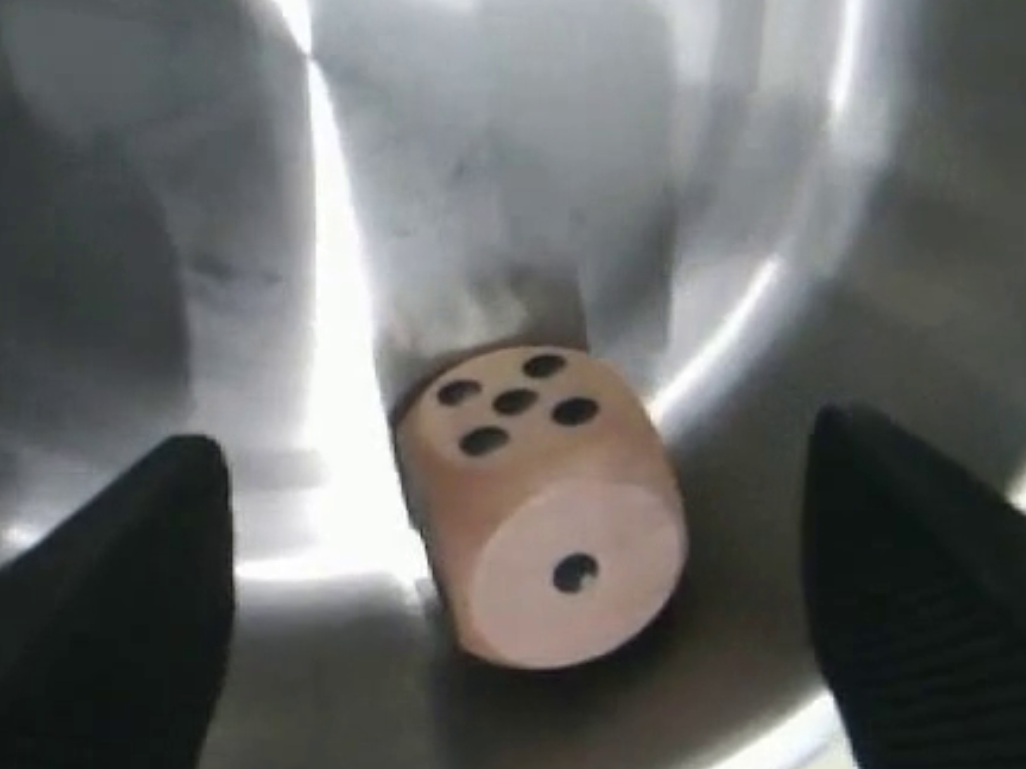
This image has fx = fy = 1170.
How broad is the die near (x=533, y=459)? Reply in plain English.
In reality, the die near (x=533, y=459) is 3.0 centimetres wide.

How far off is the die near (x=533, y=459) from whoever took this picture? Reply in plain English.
The estimated depth of the die near (x=533, y=459) from the camera is 13.3 centimetres.

